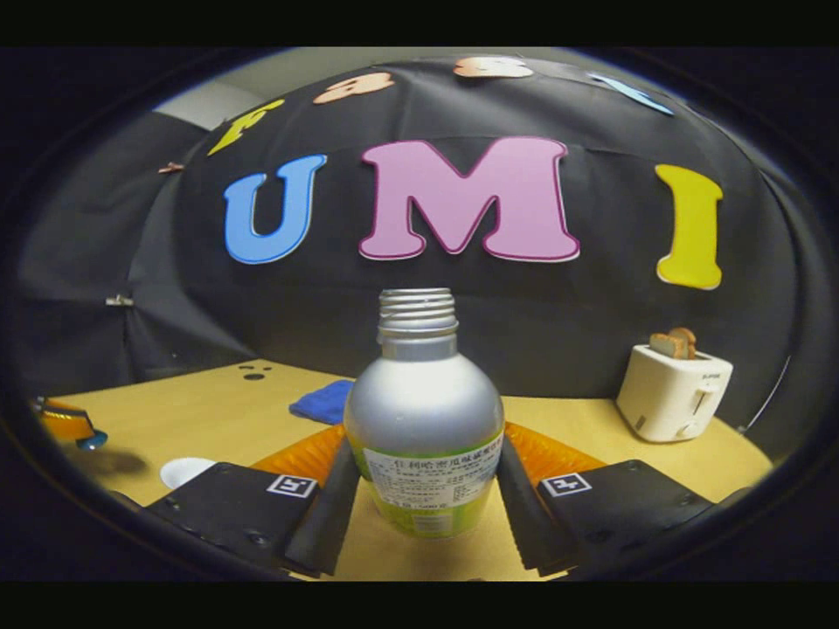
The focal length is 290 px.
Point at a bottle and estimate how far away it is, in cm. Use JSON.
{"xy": [422, 413], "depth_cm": 9.4}
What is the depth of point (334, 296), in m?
0.55
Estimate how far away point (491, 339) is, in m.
0.50
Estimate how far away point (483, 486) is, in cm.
10.9
